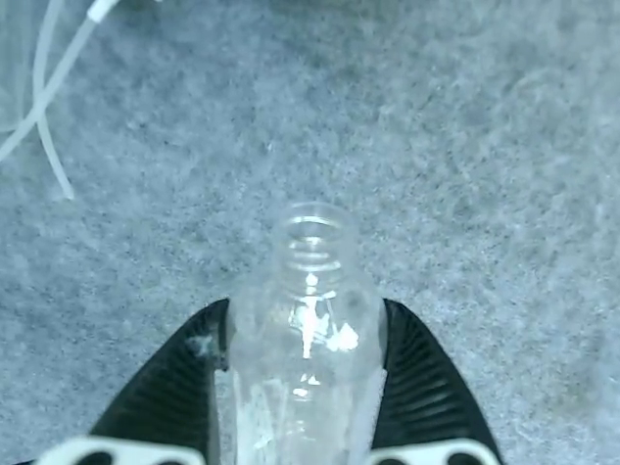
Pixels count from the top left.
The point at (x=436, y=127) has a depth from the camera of 158 millimeters.
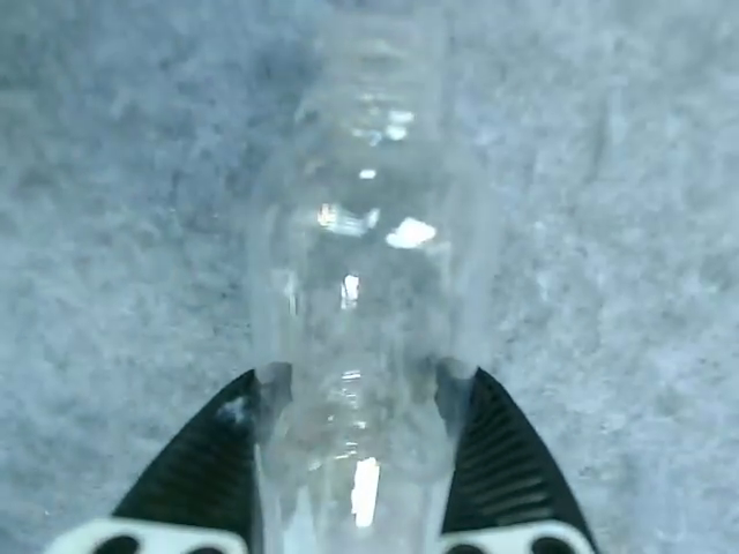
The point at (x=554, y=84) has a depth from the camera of 94 millimeters.
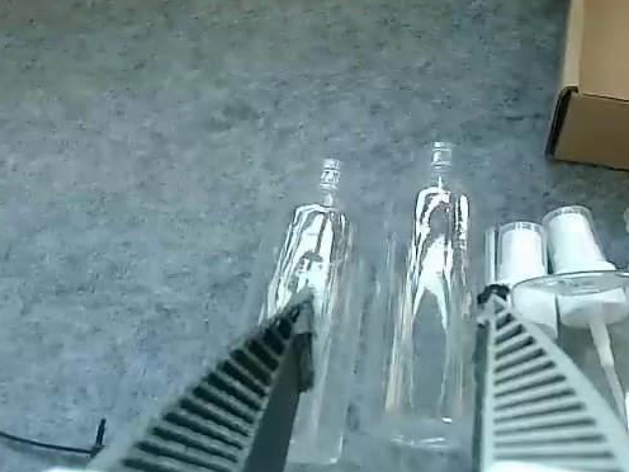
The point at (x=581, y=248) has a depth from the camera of 204 millimeters.
